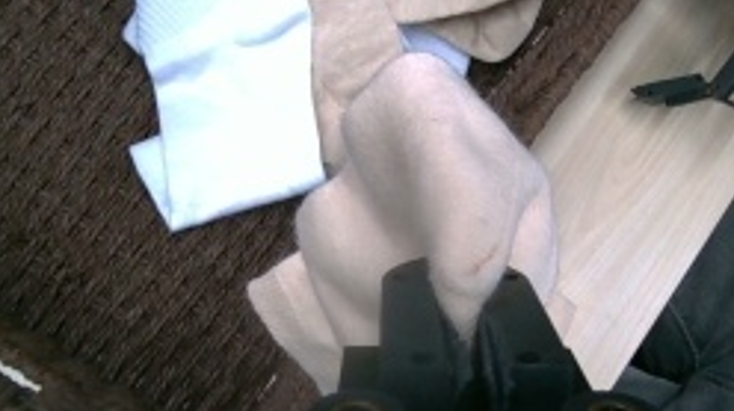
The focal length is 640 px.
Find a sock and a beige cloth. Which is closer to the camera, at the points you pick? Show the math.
Sock: at (220, 28), depth: about 32.3 cm
Beige cloth: at (436, 193), depth: about 11.0 cm
Comparison: 11.0 < 32.3
Answer: beige cloth
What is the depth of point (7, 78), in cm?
31.8
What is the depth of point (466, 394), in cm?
9.1
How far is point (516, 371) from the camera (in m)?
0.080
